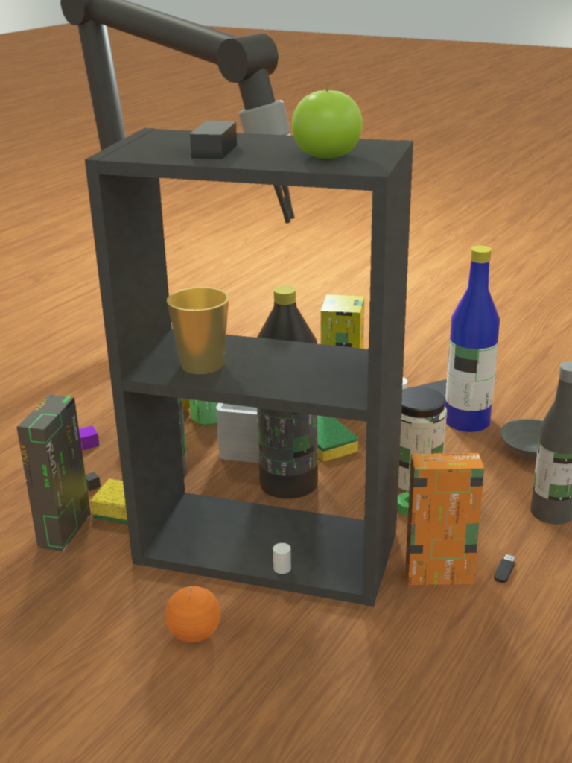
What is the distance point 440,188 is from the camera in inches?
110.01

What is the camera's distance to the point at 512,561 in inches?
48.02

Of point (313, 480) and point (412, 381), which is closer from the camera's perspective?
point (313, 480)

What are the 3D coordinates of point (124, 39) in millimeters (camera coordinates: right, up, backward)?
(-1014, 2147, -5875)

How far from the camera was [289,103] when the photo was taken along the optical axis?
3.968m

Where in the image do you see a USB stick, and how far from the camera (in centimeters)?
[504,569], 120.5 centimeters

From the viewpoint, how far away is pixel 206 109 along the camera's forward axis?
3.903 meters

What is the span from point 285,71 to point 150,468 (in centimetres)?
387.2

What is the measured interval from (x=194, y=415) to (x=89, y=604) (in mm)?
457

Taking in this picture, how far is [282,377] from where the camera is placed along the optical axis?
1110 mm

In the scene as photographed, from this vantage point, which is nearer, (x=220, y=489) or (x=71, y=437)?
(x=71, y=437)

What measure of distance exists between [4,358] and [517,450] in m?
0.987

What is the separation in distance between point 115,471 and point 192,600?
407mm

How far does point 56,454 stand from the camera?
4.007 feet

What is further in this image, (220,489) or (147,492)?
(220,489)

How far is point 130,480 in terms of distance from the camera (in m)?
1.177

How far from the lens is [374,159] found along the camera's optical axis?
0.971 metres

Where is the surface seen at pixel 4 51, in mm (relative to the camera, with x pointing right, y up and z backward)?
(-1657, 1943, -5507)
